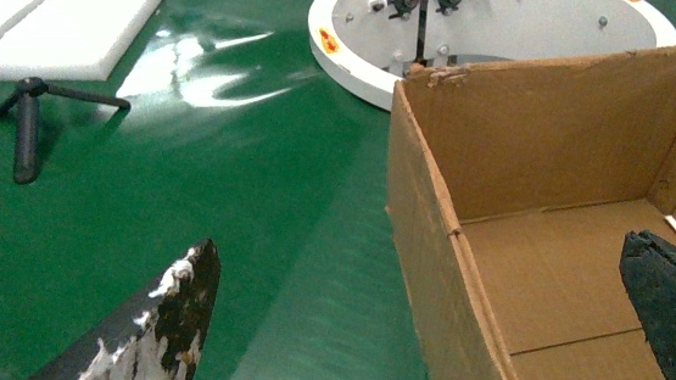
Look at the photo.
how far forward must the claw go to be level with the box located at (528, 162)
Answer: 33.0 cm.
Estimate how far the box located at (528, 162) sits to the left or right of the gripper tips.
Answer: Right 13.5 cm.
